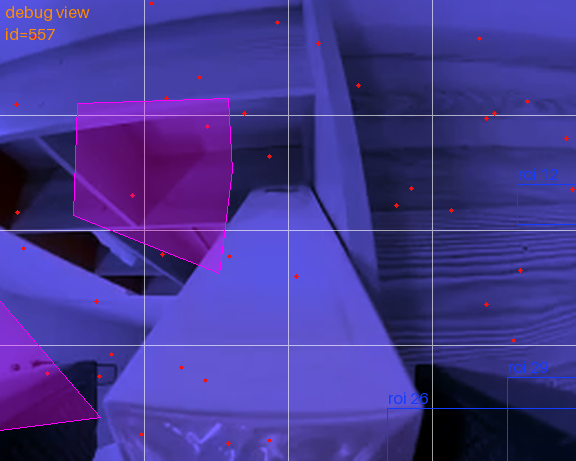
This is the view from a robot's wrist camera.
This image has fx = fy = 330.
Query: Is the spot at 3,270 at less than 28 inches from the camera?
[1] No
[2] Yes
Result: 1
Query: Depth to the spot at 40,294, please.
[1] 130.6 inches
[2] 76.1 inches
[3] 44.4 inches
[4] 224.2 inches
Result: 2
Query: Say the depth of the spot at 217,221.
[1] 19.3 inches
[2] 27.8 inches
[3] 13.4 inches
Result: 1
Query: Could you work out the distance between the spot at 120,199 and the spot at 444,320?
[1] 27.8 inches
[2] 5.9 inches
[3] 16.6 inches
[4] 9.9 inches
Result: 3
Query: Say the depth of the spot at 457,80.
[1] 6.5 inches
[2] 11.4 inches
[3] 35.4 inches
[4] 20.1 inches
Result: 2
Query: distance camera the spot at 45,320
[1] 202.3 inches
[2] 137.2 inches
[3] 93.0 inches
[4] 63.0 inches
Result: 3
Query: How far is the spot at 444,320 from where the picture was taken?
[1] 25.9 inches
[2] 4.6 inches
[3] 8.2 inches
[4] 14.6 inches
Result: 3
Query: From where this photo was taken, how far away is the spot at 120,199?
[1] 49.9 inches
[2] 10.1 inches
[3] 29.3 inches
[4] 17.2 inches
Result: 4
